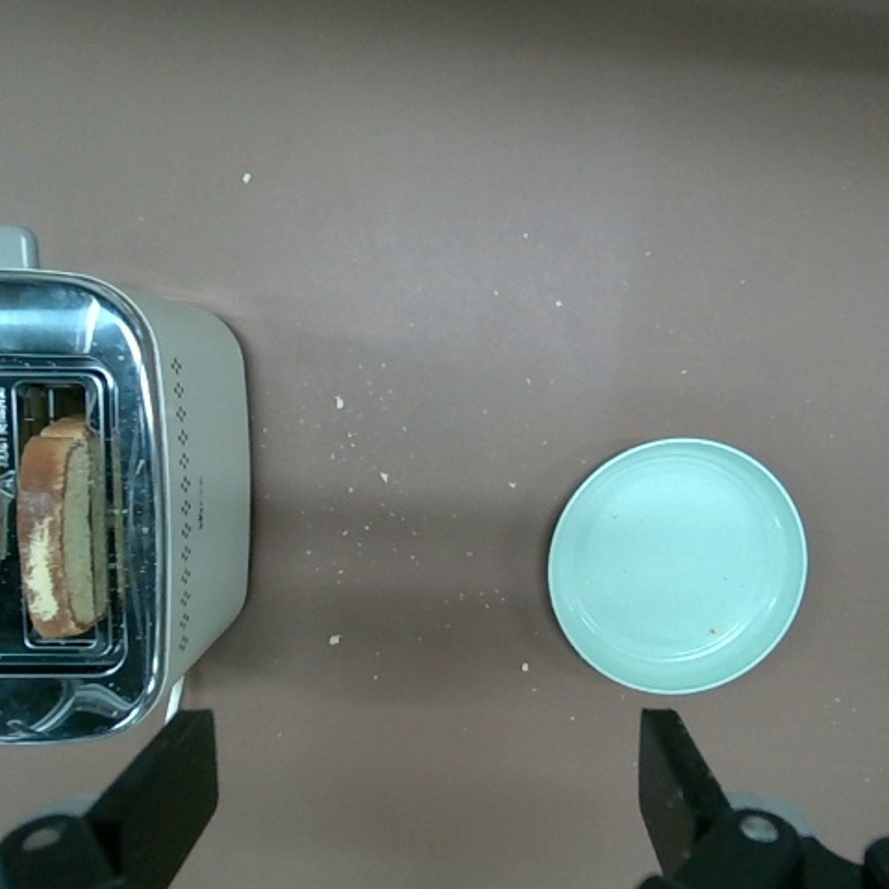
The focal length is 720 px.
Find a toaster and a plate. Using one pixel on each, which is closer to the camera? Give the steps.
Toaster: at (19, 343), depth: about 35.3 cm
Plate: at (678, 554), depth: about 55.7 cm
Compare the depths: 35.3 < 55.7
Closer to the camera: toaster
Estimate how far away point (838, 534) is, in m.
0.563
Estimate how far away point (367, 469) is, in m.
0.548
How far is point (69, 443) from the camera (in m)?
0.339
